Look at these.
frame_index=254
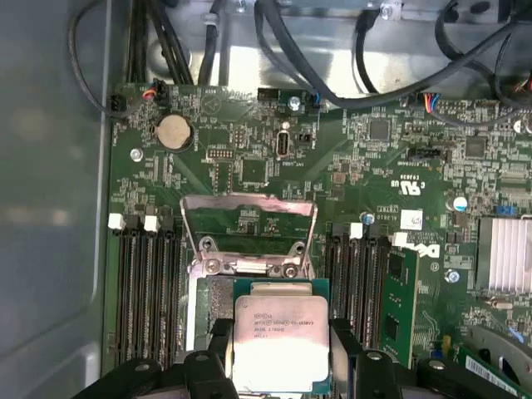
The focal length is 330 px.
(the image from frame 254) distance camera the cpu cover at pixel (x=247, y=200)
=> Approximately 20.0 cm.
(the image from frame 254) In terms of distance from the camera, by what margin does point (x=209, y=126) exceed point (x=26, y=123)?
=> Approximately 6.4 cm.
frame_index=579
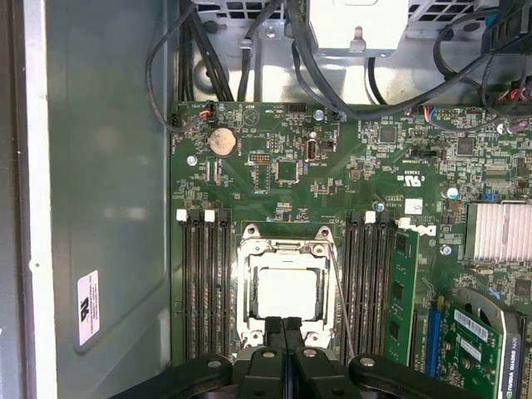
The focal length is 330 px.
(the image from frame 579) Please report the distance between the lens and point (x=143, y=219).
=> Approximately 21.0 cm.
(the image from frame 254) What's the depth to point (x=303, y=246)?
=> Approximately 19.8 cm.
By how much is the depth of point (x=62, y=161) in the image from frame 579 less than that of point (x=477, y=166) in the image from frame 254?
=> 6.9 cm.
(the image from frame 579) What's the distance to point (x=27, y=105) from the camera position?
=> Approximately 10.2 cm.
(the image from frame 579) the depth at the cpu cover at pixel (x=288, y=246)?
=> Approximately 24.8 cm.
